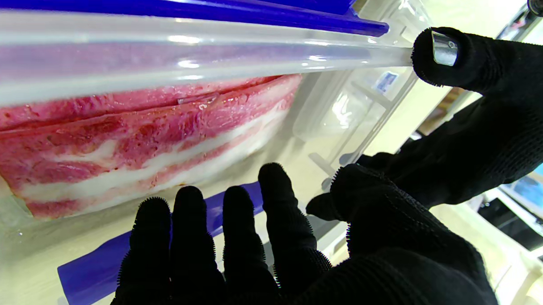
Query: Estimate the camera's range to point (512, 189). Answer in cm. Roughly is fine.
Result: 112
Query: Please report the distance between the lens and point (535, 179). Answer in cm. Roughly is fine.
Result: 121
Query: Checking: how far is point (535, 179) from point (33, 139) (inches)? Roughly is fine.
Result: 70
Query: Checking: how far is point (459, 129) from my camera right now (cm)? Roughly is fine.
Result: 15
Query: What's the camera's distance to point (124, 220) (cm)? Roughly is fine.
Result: 17
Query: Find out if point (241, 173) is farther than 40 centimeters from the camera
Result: No
